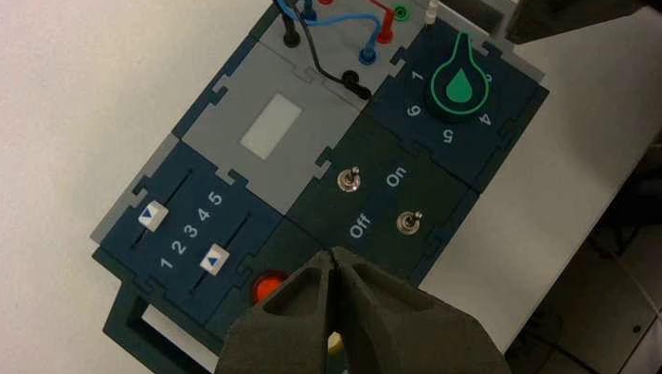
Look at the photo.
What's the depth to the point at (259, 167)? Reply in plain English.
In camera coordinates, the point at (259, 167) has a depth of 12.3 inches.

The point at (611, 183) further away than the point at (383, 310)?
yes

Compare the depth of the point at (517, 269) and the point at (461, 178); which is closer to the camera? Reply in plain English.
Comparing the point at (517, 269) with the point at (461, 178), the nearer to the camera is the point at (461, 178).

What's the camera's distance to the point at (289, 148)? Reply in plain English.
Measured from the camera, the point at (289, 148) is 12.4 inches away.

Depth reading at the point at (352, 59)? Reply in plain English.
Relative to the camera, the point at (352, 59) sits at a depth of 12.9 inches.

